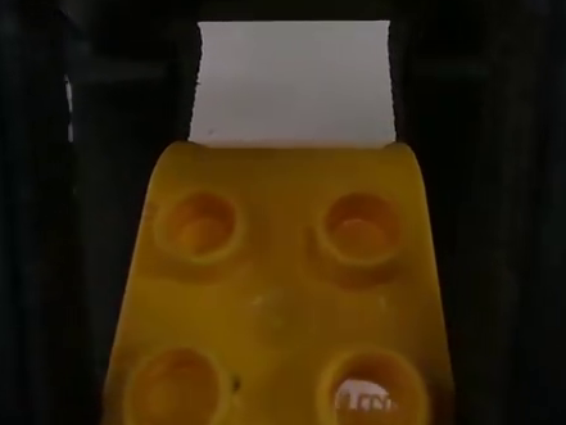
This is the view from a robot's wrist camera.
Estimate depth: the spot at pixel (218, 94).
15.1 centimetres.
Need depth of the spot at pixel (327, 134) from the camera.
14.2 centimetres.
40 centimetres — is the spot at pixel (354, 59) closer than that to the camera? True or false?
True.
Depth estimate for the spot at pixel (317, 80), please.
15.3 centimetres.
